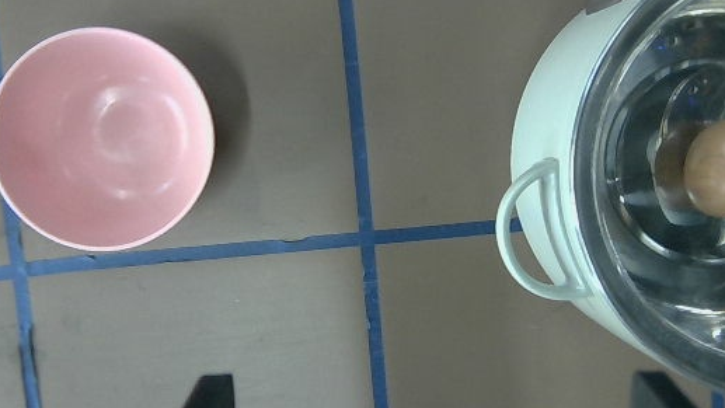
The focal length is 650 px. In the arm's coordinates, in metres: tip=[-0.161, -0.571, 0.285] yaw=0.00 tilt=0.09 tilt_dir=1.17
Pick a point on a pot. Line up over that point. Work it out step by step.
Pot: at (669, 135)
Spot straight below the gripper: (382, 230)
Error right in the picture ≈ 0.179 m
Error up in the picture ≈ 0.062 m
Picture right, in the arm's axes = (cos(yaw), sin(yaw)) = (cos(0.00), sin(0.00)) = (1.000, 0.000)
Picture up, in the arm's axes = (-sin(yaw), cos(yaw)) = (0.000, 1.000)
Move = error right · picture right + error up · picture up = 0.179 · (1.000, 0.000) + 0.062 · (0.000, 1.000) = (0.179, 0.062) m
Target = tip + move = (-0.161, -0.571) + (0.179, 0.062) = (0.018, -0.509) m
Length of the move = √(0.179² + 0.062²) = 0.189 m
Lined up before the move (within 0.02 m)? 0.189 ≥ 0.02, so no
